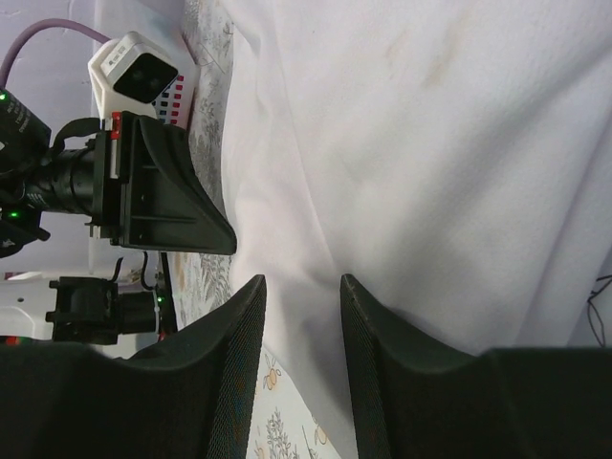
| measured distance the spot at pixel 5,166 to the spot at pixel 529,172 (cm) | 34.2 |
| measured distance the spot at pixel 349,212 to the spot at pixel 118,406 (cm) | 10.4 |
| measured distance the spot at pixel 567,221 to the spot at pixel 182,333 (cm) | 9.4 |
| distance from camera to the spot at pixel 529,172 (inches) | 3.4 |
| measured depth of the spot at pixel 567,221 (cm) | 8.7 |
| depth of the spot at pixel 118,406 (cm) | 4.1 |
